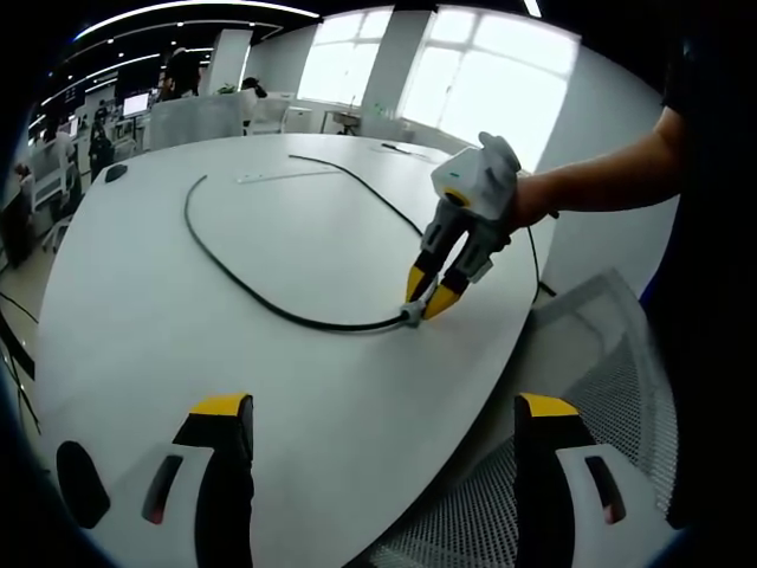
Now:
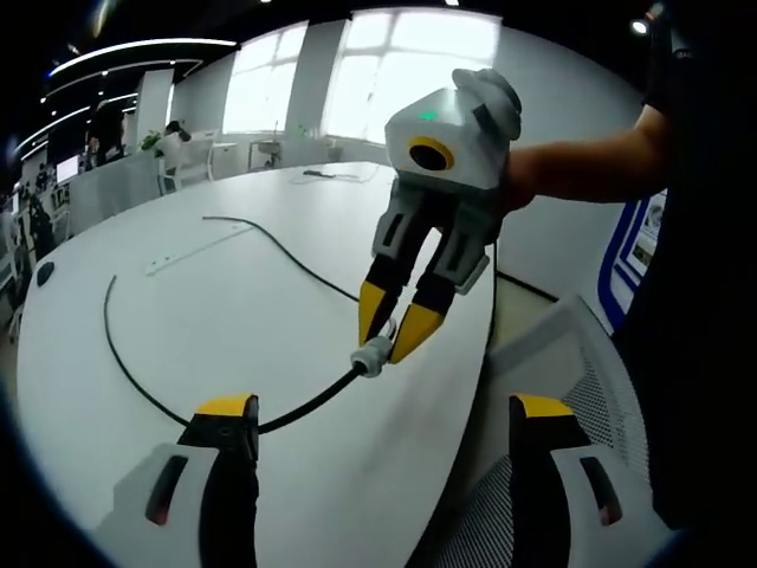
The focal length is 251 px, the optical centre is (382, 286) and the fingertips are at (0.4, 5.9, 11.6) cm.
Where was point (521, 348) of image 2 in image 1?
[562, 306]
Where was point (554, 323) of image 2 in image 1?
[592, 287]
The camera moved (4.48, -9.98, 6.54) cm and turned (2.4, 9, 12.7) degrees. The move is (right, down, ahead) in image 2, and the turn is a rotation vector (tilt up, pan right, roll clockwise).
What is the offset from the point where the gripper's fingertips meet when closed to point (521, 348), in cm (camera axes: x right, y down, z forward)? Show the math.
Same point in image 1: (562, 306)
Lens distortion: too large to triangulate
Estimated depth: about 30.3 cm
Right of the camera: about 19.2 cm
Down from the camera: about 8.6 cm
From the fingertips = (right, down, depth) - fingertips = (19.2, 8.6, 30.3) - (0.4, 5.9, 11.6) = (18.8, 2.7, 18.7) cm
Would the fingertips close on that exact spot? no
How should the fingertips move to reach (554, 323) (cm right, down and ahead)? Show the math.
Same point in image 1: (592, 287)
Lens distortion: too large to triangulate
Estimated depth: about 26.8 cm
Right of the camera: about 22.2 cm
Down from the camera: about 4.8 cm
From the fingertips = (right, down, depth) - fingertips = (22.2, 4.8, 26.8) - (0.4, 5.9, 11.6) = (21.8, -1.1, 15.2) cm
Would the fingertips close on that exact spot? no
